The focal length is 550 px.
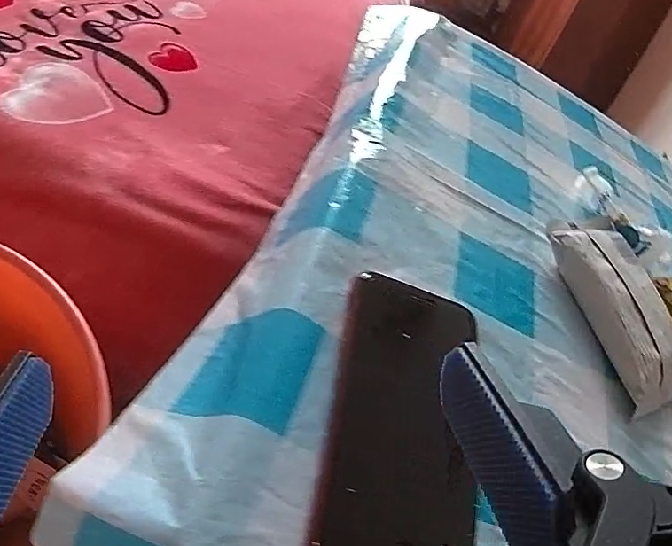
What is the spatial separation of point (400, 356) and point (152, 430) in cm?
10.7

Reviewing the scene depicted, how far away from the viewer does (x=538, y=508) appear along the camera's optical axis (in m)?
0.077

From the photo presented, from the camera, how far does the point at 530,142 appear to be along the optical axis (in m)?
0.445

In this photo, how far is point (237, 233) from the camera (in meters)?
0.386

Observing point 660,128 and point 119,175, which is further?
point 660,128

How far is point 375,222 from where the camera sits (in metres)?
0.290

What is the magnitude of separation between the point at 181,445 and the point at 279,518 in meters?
0.046

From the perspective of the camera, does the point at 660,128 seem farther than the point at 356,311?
Yes

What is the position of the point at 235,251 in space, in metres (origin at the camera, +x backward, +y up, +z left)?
(-0.378, 0.015, 0.071)

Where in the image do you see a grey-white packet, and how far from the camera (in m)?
(621, 304), 0.305 m

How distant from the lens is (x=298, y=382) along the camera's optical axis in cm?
21.3

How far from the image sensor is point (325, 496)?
0.180 meters

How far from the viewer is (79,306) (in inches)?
14.15

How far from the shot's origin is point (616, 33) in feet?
5.011

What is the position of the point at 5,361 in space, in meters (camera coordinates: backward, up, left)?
(-0.344, -0.072, 0.239)

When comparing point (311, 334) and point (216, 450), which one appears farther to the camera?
point (311, 334)

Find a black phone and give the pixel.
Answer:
[401, 428]

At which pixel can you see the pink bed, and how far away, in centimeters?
[41, 74], 41.6 centimeters

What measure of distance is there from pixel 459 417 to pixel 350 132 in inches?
10.47

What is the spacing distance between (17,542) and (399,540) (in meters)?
0.327
